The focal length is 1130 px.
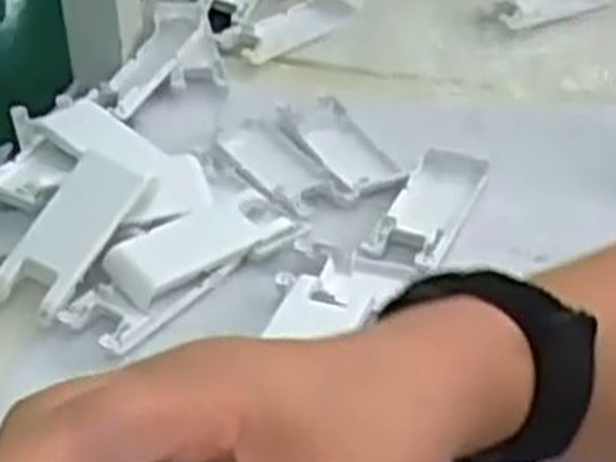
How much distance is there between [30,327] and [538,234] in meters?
0.27

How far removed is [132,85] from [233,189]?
0.11m

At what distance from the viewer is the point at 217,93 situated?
715 mm

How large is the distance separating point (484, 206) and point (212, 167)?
0.500ft

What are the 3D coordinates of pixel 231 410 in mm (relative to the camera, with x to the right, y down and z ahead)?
(-19, 44, 275)

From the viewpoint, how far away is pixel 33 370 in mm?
524

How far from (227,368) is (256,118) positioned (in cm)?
40.9

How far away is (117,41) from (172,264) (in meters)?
0.20

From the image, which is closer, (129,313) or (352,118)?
(129,313)

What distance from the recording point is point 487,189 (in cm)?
63.2

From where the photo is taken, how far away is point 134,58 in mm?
717

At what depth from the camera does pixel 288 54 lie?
770 mm

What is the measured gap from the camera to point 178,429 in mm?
269

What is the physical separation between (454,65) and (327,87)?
0.10 m

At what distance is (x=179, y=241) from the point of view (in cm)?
58.3

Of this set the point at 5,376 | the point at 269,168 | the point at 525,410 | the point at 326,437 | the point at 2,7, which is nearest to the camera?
the point at 326,437

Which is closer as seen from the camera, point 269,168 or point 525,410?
point 525,410

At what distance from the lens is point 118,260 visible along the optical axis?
57.3 cm

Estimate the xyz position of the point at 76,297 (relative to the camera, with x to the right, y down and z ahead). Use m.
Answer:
(-0.117, 0.034, 0.562)

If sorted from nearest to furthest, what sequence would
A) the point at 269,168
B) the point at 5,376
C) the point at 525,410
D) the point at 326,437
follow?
1. the point at 326,437
2. the point at 525,410
3. the point at 5,376
4. the point at 269,168

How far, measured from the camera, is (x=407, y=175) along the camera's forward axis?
64.6 centimetres

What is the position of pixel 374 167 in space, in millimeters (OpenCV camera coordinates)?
(37, -36, 649)

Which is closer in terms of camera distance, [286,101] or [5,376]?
[5,376]
